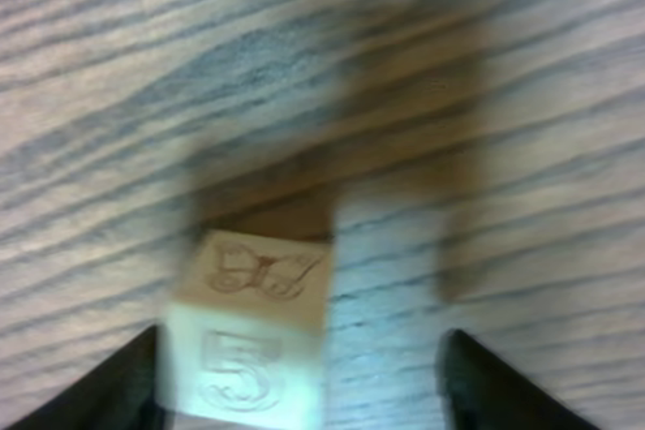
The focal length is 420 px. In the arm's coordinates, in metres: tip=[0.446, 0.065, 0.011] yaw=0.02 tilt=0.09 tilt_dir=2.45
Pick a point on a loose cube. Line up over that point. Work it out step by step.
Loose cube: pixel (249, 332)
Going straight down, the gripper lands at: (315, 349)
Error right in the picture ≈ -0.012 m
Error up in the picture ≈ 0.014 m
Picture right, in the arm's axes = (cos(yaw), sin(yaw)) = (cos(0.02), sin(0.02)) = (1.000, 0.020)
Picture up, in the arm's axes = (-sin(yaw), cos(yaw)) = (-0.020, 1.000)
Move = error right × picture right + error up × picture up = -0.012 × (1.000, 0.020) + 0.014 × (-0.020, 1.000) = (-0.012, 0.014) m
New position = tip + move = (0.446, 0.065) + (-0.012, 0.014) = (0.434, 0.079) m
Distance to move = √((-0.012)² + 0.014²) = 0.018 m
Already lined up (within 0.02 m)? 0.018 < 0.02, so yes
